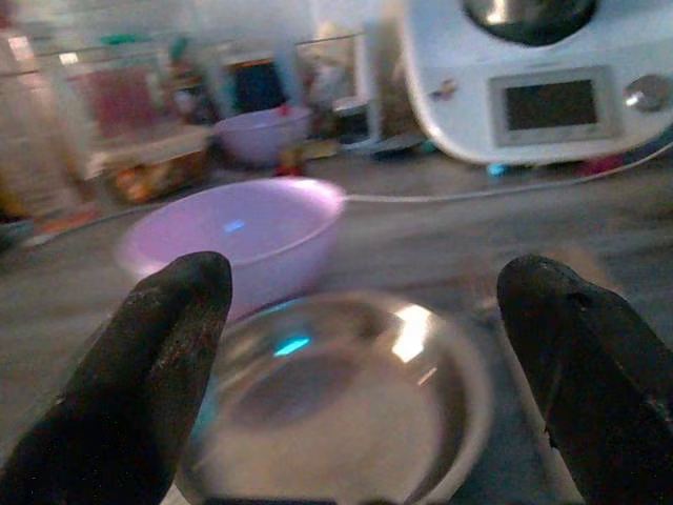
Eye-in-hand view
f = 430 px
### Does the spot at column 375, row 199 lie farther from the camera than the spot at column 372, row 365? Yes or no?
Yes.

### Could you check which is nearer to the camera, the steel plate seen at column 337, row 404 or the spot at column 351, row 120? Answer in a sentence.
Between the steel plate seen at column 337, row 404 and the spot at column 351, row 120, the one more in the foreground is the steel plate seen at column 337, row 404.

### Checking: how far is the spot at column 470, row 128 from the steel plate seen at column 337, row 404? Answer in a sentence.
The distance from the spot at column 470, row 128 to the steel plate seen at column 337, row 404 is 0.359 m.

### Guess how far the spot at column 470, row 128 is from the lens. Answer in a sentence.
Looking through the camera, the spot at column 470, row 128 is about 0.463 m away.

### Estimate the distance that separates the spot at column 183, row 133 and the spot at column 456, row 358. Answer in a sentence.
Between the spot at column 183, row 133 and the spot at column 456, row 358, the distance is 0.487 m.

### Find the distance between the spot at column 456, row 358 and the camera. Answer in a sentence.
The spot at column 456, row 358 has a depth from the camera of 0.206 m.

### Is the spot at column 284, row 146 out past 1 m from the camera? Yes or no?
No.

